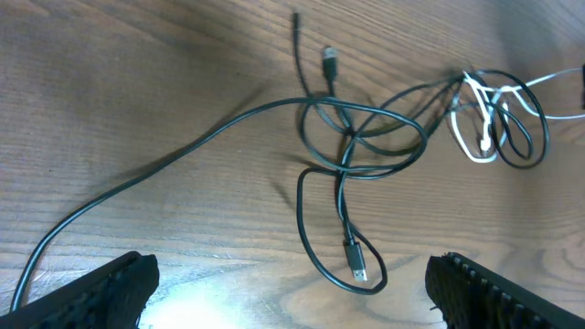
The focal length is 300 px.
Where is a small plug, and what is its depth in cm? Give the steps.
Location: (354, 255)
Opposite edges: (351, 244), (360, 281)
Size in pixels = √((360 − 351)² + (281 − 244)²) = 38 px
Real size ≈ 4.1 cm
Distance from the camera = focal length × real size / size in pixels = 300 × 4.1 / 38 = 32.4 cm
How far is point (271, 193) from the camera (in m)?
0.274
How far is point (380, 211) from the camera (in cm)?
32.7
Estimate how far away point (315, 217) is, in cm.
29.2
